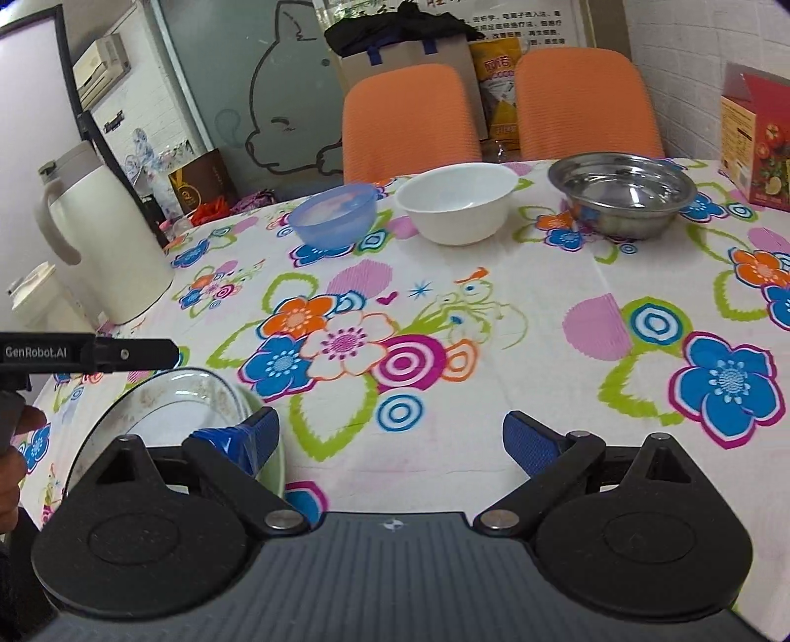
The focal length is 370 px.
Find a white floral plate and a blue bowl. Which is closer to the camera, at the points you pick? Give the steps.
White floral plate: at (177, 402), depth ≈ 22.9 cm
Blue bowl: at (344, 221), depth ≈ 34.4 cm
Compare the depths: 22.9 < 34.4
Answer: white floral plate
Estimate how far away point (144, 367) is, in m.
0.172
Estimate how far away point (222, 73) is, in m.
1.238
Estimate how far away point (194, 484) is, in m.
0.078
